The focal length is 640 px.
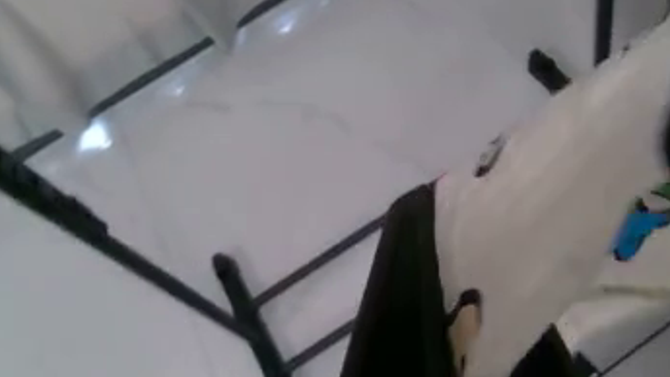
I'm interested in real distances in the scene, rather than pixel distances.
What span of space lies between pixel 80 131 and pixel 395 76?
74.0cm

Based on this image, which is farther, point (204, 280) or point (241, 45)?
point (241, 45)

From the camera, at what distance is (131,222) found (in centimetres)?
134.8

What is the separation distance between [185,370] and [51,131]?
2.285 ft

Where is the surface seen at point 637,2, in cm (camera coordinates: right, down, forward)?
(60.3, -36.9, 122.9)

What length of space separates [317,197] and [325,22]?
45.7cm

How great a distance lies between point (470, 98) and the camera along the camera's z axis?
48.90 inches

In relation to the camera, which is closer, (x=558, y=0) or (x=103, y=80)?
(x=558, y=0)

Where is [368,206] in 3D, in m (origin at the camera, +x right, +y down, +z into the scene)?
(0.065, 0.036, 1.189)

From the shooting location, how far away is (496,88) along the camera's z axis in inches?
48.60

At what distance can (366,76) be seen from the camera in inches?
53.15

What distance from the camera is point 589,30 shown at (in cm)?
123.4

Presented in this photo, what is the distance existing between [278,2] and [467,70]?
506 mm

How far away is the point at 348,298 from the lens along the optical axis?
1104 mm

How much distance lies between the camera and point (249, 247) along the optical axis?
1226 millimetres

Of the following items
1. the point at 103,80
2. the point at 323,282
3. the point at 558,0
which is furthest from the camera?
the point at 103,80

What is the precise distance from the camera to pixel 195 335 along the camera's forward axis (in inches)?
45.82

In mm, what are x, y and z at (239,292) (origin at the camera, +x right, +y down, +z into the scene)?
(-170, 190, 1154)

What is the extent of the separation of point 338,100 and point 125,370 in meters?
0.674

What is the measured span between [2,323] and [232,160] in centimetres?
56.9

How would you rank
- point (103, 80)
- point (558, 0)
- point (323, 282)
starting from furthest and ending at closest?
point (103, 80), point (558, 0), point (323, 282)

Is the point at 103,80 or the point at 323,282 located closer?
the point at 323,282

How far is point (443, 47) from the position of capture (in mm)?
1326
